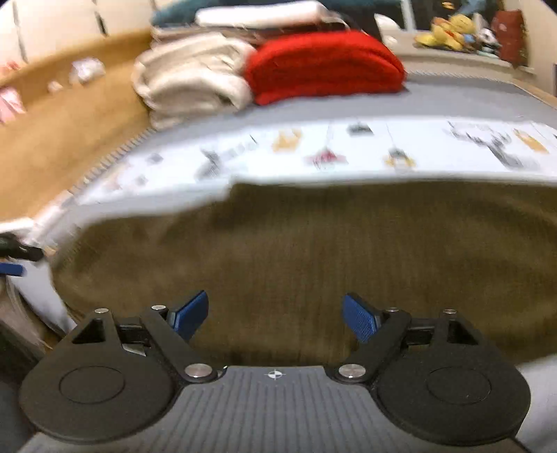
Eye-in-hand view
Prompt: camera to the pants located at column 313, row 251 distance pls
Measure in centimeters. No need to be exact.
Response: 28 centimeters from the camera.

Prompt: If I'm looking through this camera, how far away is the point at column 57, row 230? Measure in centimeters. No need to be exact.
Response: 56 centimeters.

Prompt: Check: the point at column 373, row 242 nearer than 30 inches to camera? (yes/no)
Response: Yes.

